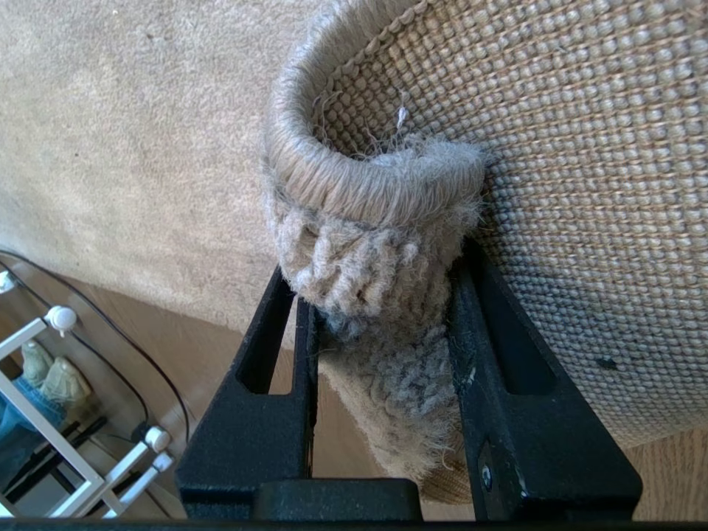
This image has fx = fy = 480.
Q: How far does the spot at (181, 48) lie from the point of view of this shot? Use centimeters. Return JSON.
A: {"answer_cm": 30.2}
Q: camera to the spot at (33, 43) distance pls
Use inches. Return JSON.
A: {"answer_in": 15.7}
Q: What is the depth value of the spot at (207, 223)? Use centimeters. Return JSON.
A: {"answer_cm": 41.5}
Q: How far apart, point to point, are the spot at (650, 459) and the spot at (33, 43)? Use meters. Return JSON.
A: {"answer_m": 0.580}
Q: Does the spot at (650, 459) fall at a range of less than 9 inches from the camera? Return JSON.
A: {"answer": false}
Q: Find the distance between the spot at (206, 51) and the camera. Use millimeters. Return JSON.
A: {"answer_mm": 290}
